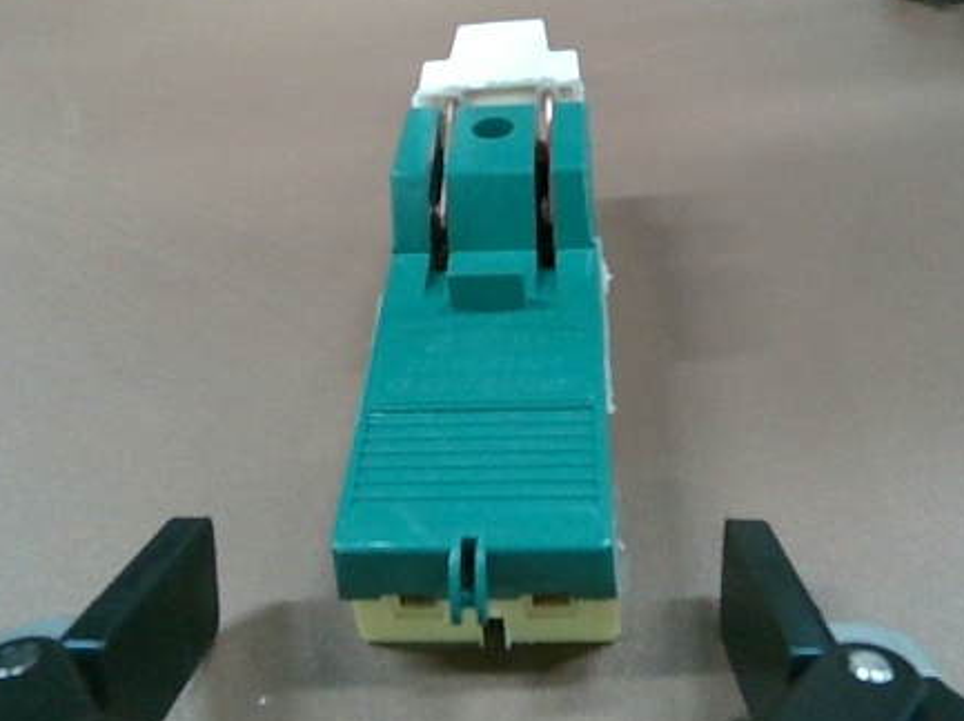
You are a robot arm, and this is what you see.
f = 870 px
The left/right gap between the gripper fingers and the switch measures 0.3 cm to the right.
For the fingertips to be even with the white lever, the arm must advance 5.3 cm.
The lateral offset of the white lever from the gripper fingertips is 0.5 cm to the right.
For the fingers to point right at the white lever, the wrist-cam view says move up.
